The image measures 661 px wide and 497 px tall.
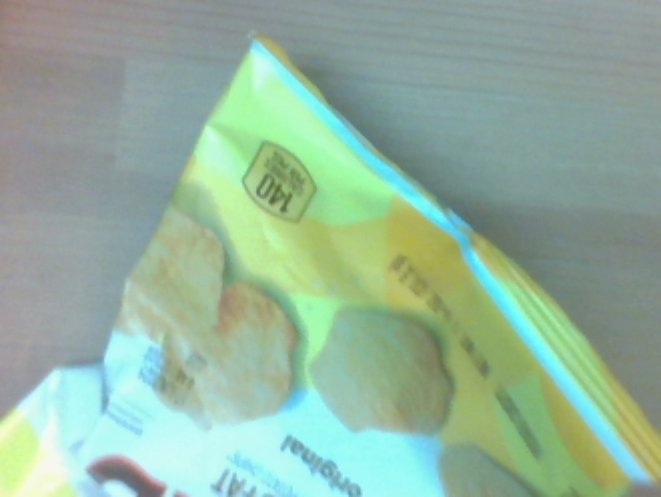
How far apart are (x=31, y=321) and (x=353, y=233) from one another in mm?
97

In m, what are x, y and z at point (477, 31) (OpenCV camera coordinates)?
(0.041, -0.060, 0.330)

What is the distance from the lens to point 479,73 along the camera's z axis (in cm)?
33.0

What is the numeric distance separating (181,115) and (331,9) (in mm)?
51

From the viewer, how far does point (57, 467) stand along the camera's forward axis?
0.314 meters

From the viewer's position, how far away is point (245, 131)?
0.294m

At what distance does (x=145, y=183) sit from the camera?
0.335 meters

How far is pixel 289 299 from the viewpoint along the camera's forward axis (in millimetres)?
305

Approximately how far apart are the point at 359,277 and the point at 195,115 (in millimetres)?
73

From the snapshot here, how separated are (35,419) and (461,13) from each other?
15.5cm

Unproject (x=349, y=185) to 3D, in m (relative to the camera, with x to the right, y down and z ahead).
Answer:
(0.004, -0.015, 0.288)

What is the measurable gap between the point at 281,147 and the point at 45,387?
0.090 meters

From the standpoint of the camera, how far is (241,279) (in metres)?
0.307

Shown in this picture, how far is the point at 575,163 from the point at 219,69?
0.332ft

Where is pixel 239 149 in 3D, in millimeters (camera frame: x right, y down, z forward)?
(-22, -24, 296)

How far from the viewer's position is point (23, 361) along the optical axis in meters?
0.334

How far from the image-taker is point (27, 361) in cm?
33.4

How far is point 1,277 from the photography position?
0.336m
